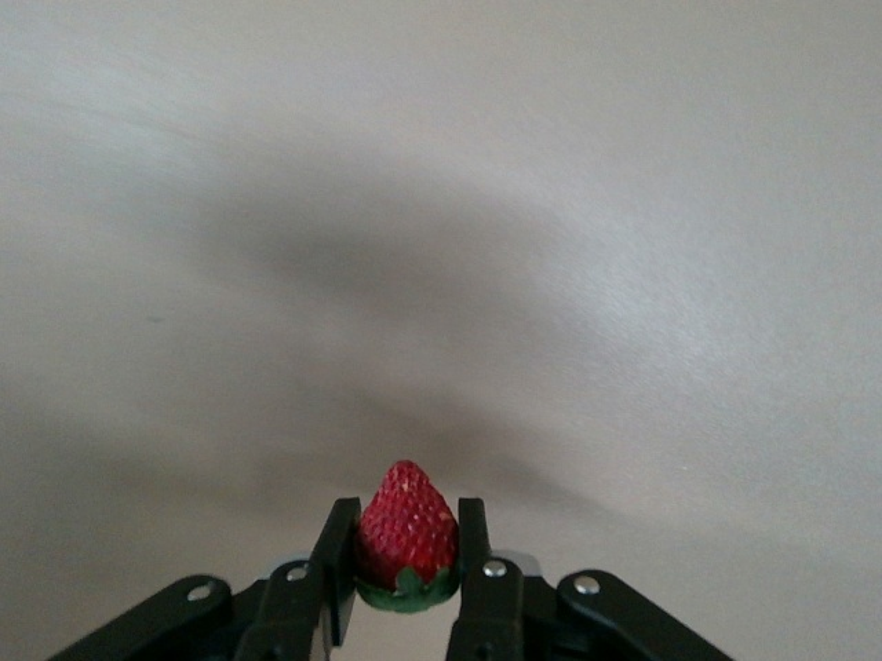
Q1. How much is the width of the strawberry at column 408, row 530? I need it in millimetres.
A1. 26 millimetres.

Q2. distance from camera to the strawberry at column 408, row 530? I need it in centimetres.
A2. 13.3 centimetres.

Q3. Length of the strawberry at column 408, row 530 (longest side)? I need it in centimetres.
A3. 3.8 centimetres.

